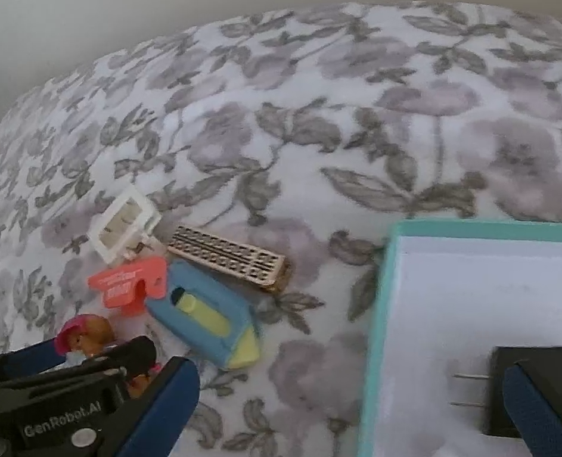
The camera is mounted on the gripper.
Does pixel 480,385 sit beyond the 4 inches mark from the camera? yes
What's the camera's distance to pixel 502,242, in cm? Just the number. 15.3
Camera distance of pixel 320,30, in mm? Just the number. 314
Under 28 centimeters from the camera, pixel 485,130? yes
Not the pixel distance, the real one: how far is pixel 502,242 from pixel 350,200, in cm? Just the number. 8.9
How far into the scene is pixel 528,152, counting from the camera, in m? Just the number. 0.180
